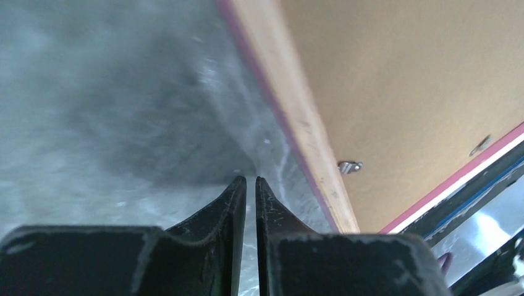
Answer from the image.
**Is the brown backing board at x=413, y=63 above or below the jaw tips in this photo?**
In the photo, the brown backing board at x=413, y=63 is above the jaw tips.

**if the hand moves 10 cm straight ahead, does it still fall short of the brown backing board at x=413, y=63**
No.

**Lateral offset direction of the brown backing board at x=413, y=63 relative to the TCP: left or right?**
My answer: right.

